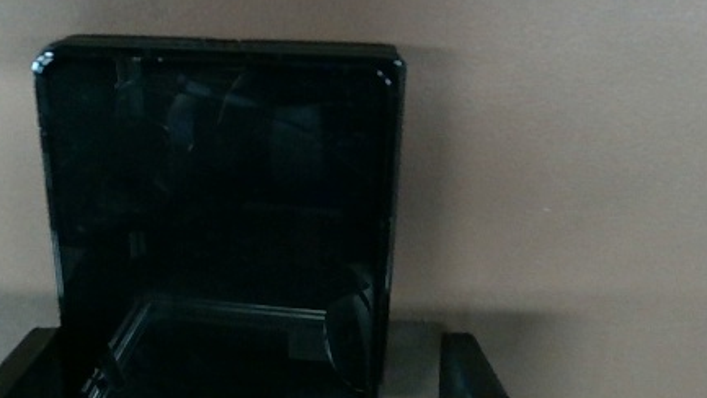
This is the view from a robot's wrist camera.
- Work out how far the gripper fingertips are from the phone near (219, 172). Measure in cm. No need to be exact. Reply in plain English.
- The phone near (219, 172) sits 7 cm from the gripper's fingertips.
